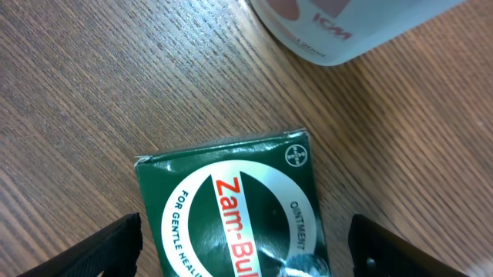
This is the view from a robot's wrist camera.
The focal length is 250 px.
Input: If this photo were mirrored horizontally, would the green square packet at (228, 189) appear to the left or right of the bottle at (329, 30)?
Output: right
Input: Turn the image upside down: which of the bottle at (329, 30) or the green square packet at (228, 189) would now appear lower?
Output: the bottle
Input: If the image were wrongly displayed as its mirror image, which way would one look from the bottle at (329, 30) to find the green square packet at (228, 189), right or left?
Output: right
